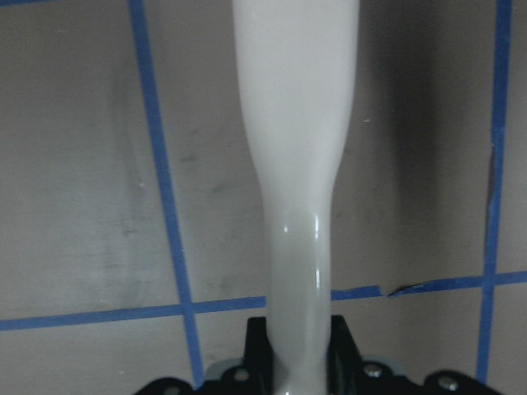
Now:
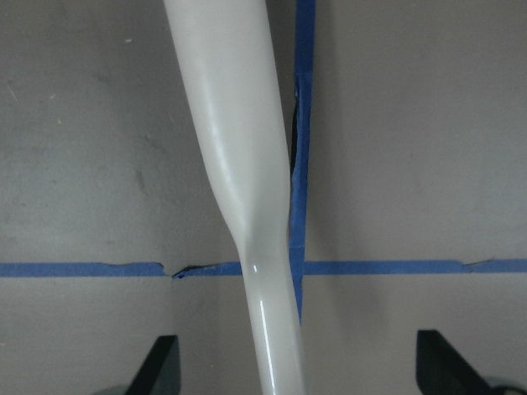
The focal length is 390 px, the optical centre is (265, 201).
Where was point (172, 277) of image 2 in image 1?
[388, 296]
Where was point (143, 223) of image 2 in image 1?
[366, 255]
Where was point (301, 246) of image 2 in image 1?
[493, 261]
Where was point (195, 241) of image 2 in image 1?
[407, 265]
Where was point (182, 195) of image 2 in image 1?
[398, 231]
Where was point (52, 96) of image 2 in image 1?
hidden
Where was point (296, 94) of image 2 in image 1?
[492, 144]
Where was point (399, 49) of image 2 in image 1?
out of view
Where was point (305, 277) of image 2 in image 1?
[496, 286]
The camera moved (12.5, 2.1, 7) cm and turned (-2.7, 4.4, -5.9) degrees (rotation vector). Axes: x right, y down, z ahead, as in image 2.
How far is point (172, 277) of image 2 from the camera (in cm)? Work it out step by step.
Same point in image 1: (388, 296)
Lens distortion: small
Corrected for the turn = (388, 296) rotated by (2.7, -4.4, 5.9) degrees = (346, 285)
Parallax in x = 346 − 172 = 174 px
Pixels from centre = 346 − 265 = 81 px
Depth = (focal length × move right − pixels from centre × move ahead) / parallax = (390 × 12.5 − 81 × 7) / 174 = (4875 − 567) / 174 = 4308 / 174 = 24.8 cm
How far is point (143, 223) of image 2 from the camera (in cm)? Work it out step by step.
Same point in image 1: (366, 255)
Lens distortion: small
Corrected for the turn = (366, 255) rotated by (2.7, -4.4, 5.9) degrees = (329, 244)
Parallax in x = 329 − 143 = 186 px
Pixels from centre = 329 − 265 = 64 px
Depth = (focal length × move right − pixels from centre × move ahead) / parallax = (390 × 12.5 − 64 × 7) / 186 = (4875 − 448) / 186 = 4427 / 186 = 23.8 cm
